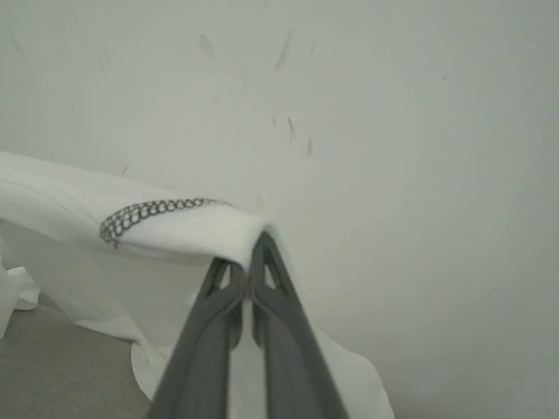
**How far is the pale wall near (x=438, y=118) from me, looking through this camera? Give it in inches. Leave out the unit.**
10.0

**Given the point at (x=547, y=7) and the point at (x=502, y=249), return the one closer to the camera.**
point at (x=547, y=7)

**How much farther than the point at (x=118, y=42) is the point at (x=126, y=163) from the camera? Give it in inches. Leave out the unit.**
2.1

